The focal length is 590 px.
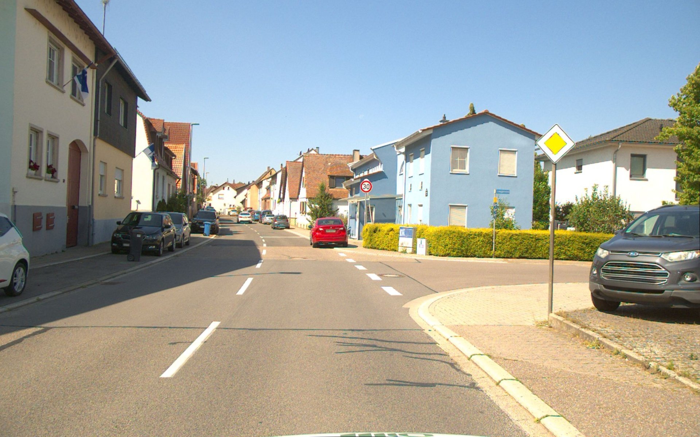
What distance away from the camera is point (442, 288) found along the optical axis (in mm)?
13612

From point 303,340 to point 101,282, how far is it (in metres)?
7.71

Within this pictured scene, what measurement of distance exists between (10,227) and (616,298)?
997 centimetres

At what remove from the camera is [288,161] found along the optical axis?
255 feet

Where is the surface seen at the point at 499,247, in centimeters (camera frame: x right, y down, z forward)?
(593, 127, 2429)

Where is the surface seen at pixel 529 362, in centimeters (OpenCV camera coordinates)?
(188, 153, 638)

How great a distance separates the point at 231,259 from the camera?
20.7 metres

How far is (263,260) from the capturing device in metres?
20.2

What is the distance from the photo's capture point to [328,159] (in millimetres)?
63648

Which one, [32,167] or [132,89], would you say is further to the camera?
[132,89]

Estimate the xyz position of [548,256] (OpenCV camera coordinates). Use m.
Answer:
(8.02, 1.66, 24.49)

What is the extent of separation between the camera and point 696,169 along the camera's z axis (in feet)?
51.2

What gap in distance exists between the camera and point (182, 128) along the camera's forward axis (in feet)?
249

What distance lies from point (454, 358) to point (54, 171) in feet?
52.2

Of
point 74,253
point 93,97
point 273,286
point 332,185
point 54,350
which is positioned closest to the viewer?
point 54,350

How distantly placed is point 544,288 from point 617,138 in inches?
785

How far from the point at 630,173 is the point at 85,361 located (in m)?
30.5

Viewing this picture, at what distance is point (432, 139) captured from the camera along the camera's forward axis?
29260 mm

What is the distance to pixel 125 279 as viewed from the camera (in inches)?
544

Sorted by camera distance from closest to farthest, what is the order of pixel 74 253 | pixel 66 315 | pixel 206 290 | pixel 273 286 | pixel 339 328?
pixel 339 328
pixel 66 315
pixel 206 290
pixel 273 286
pixel 74 253

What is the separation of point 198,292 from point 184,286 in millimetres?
1089

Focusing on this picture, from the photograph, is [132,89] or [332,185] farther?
[332,185]

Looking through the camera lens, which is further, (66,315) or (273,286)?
(273,286)
